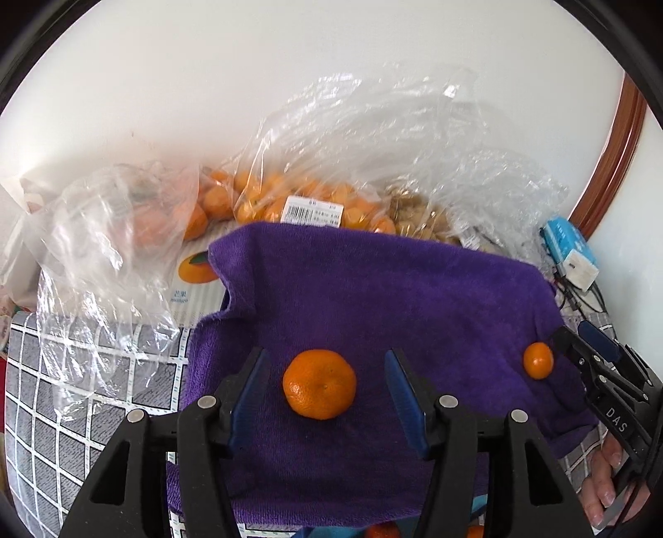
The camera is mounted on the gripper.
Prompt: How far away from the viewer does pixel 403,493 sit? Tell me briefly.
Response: Depth: 5 inches.

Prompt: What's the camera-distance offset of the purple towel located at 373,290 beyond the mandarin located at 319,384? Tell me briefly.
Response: 3 inches farther.

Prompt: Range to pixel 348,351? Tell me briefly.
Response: About 7 inches from the camera.

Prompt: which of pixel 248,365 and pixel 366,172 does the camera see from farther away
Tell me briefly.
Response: pixel 366,172

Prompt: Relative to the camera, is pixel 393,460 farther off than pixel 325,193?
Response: nope

